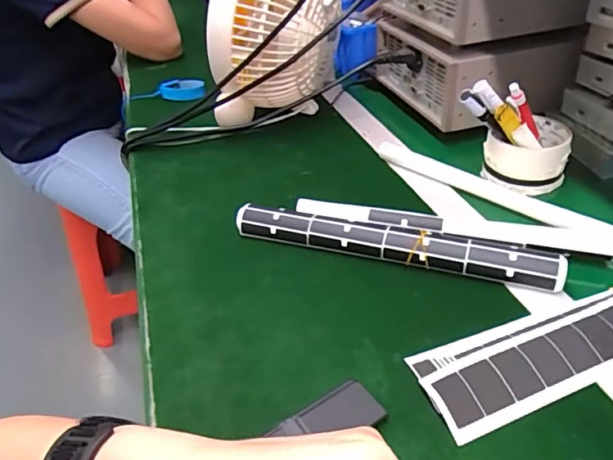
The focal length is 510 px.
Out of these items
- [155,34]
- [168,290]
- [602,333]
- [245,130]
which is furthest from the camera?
[155,34]

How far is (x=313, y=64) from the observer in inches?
26.75

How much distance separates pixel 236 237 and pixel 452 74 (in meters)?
0.33

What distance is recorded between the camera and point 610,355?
364mm

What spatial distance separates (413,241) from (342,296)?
0.08m

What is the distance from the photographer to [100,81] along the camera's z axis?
1.03 meters

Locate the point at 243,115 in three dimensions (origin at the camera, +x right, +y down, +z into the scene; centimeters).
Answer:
(-9.1, -16.4, 73.3)

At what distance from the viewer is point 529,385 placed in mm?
348

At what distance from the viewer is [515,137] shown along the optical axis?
51.8cm

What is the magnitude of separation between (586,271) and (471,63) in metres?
0.28

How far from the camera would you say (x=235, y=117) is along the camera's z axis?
72.9 centimetres

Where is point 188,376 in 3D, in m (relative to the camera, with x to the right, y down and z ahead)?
(-0.088, 0.109, 0.381)

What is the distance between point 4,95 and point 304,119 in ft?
2.29

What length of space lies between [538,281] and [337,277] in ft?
0.56

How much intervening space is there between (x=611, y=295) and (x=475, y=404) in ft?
0.53

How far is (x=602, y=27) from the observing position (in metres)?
0.56

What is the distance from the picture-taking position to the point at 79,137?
110.0cm

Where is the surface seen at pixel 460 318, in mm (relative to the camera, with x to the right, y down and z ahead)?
(123, 71, 406)

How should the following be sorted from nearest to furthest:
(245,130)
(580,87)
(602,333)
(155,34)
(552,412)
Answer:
(552,412) < (602,333) < (580,87) < (245,130) < (155,34)

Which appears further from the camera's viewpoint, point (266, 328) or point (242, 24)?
point (242, 24)

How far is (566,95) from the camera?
622 millimetres

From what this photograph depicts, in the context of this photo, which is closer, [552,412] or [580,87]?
[552,412]

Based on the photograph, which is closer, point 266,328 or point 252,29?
point 266,328
